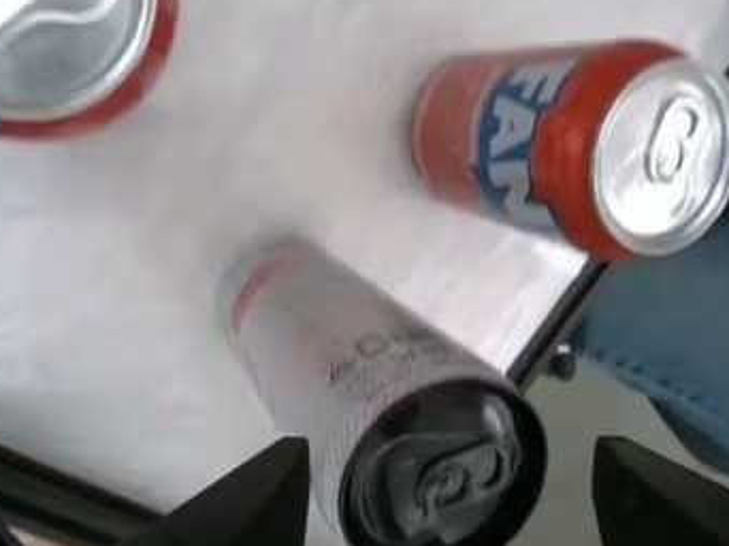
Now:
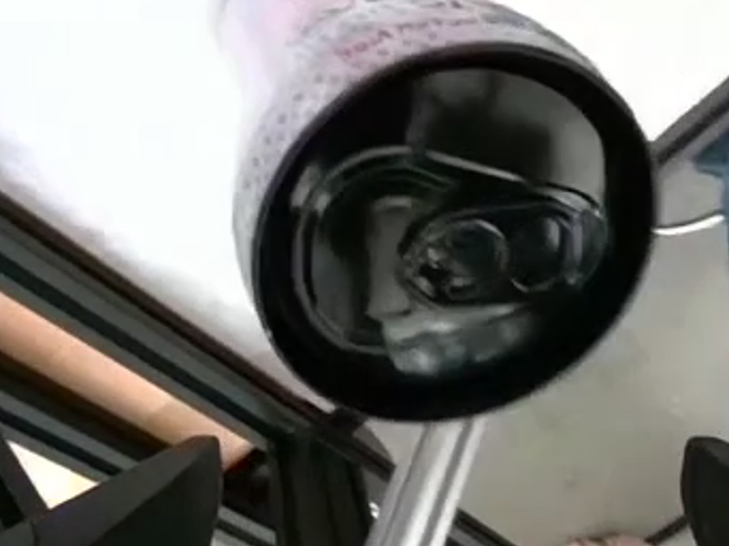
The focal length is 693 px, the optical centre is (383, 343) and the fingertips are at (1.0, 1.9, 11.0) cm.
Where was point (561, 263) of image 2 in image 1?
[500, 472]
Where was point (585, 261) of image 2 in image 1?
[511, 468]
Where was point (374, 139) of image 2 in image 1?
[391, 435]
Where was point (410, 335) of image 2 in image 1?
[425, 531]
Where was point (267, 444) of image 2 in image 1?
out of view
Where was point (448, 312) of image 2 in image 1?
[444, 512]
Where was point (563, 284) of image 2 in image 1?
[502, 483]
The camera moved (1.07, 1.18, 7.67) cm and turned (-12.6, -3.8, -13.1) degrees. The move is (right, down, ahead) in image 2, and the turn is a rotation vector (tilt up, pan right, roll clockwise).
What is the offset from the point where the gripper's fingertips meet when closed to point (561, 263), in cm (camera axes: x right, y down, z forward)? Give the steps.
Same point in image 1: (500, 472)
Lens distortion: small
With the camera's turn undone = (500, 472) rotated by (12.6, 3.8, 13.1) degrees = (530, 348)
Shift in y = 348 - 263 = 85 px
Pixels from centre = 348 - 343 = 5 px
Depth = (focal length * move down - pixels from centre * move ahead) / shift = (693 * 1.18 - 5 * 7.67) / 85 = (817.74 - 38.35) / 85 = 779.39 / 85 = 9.2 cm
Right of the camera = (x - centre x) * depth / focal length = (561 - 383) * 9.2 / 693 = 2.4 cm
Down from the camera = (y - centre y) * depth / focal length = (263 - 343) * 9.2 / 693 = -1.1 cm
Offset = (right, down, depth) - fingertips = (2.4, -1.1, 9.2) - (1.0, 1.9, 11.0) = (1.4, -3.0, -1.8) cm
If I closed now, would that point be between the fingertips? no
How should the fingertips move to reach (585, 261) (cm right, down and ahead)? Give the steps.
Same point in image 1: (511, 468)
Lens distortion: small
With the camera's turn undone = (511, 468) rotated by (12.6, 3.8, 13.1) degrees = (542, 347)
Shift in y = 347 - 261 = 86 px
Pixels from centre = 347 - 343 = 4 px
Depth = (focal length * move down - pixels from centre * move ahead) / shift = (693 * 1.18 - 4 * 7.67) / 86 = (817.74 - 30.68) / 86 = 787.06 / 86 = 9.2 cm
Right of the camera = (x - centre x) * depth / focal length = (585 - 383) * 9.2 / 693 = 2.7 cm
Down from the camera = (y - centre y) * depth / focal length = (261 - 343) * 9.2 / 693 = -1.1 cm
Offset = (right, down, depth) - fingertips = (2.7, -1.1, 9.2) - (1.0, 1.9, 11.0) = (1.7, -3.0, -1.8) cm
If I closed now, would that point be between the fingertips? no
